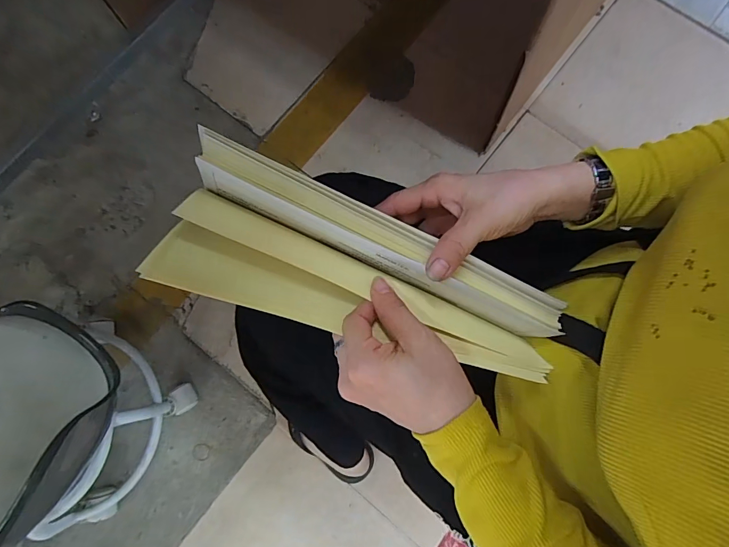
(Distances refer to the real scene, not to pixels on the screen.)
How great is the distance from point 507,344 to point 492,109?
2.180ft

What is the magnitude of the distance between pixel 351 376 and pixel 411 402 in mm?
39

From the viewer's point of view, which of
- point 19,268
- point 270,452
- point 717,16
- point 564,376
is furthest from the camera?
point 717,16

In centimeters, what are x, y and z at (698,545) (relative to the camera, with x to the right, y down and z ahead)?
(12.3, 10.0, 15.1)

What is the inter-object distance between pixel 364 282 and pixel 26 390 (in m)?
0.57

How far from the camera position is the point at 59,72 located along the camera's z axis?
0.83 meters

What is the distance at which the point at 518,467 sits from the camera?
0.25m

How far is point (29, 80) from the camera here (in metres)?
0.84

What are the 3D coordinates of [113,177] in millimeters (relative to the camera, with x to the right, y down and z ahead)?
(-520, -200, 820)

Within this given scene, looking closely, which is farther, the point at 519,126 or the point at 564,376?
the point at 519,126

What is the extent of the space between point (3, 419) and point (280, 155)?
61.6 centimetres

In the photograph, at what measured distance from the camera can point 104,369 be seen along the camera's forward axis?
0.56 meters

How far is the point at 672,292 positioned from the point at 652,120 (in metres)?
0.84

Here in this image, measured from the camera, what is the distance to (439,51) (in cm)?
87.3

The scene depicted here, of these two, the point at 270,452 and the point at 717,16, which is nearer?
the point at 270,452

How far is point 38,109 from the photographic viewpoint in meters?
0.84

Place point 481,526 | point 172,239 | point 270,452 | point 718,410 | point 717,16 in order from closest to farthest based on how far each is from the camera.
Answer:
point 718,410, point 481,526, point 172,239, point 270,452, point 717,16

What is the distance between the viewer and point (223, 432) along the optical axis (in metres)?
0.73

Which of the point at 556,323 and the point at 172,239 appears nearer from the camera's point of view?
the point at 172,239

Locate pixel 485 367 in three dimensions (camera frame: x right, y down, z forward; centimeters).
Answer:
(8.8, 6.8, 29.3)

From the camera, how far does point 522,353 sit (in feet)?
1.06

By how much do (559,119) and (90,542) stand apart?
118.8 cm

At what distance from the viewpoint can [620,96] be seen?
33.62 inches
